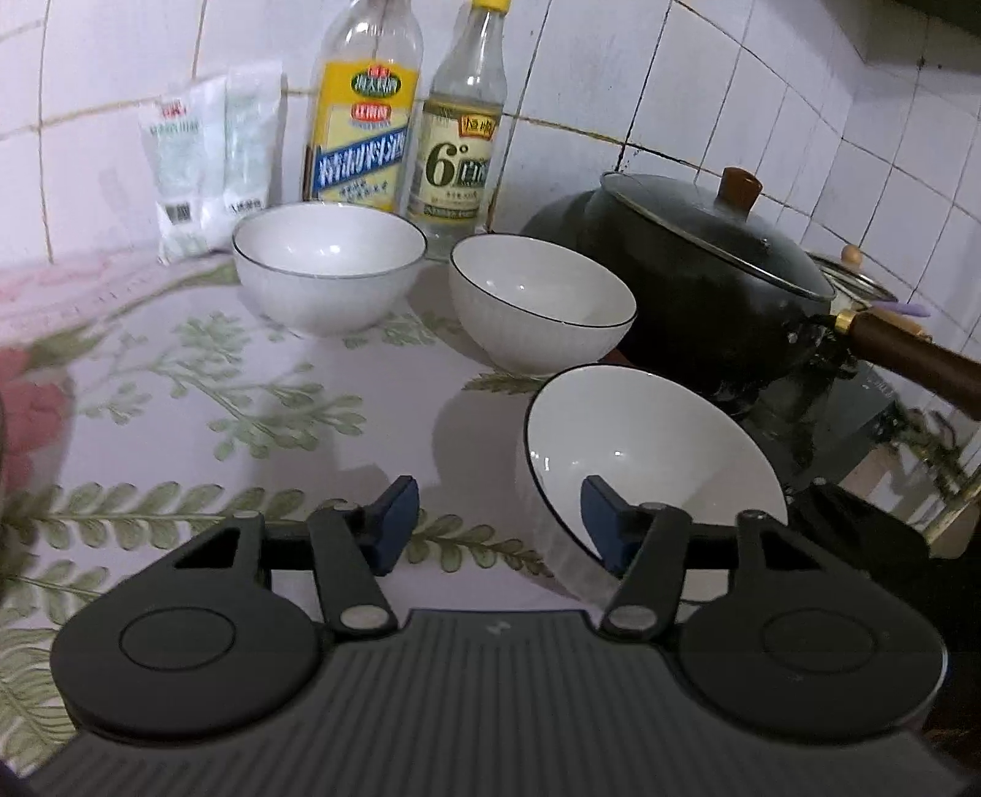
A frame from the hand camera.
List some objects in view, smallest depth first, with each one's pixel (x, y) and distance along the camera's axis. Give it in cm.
1. white plastic packet: [209, 146], 26.2 cm
2. yellow label cooking wine bottle: [367, 74], 26.6 cm
3. pot with glass lid: [729, 305], 29.7 cm
4. yellow label cooking wine bottle: [462, 110], 32.1 cm

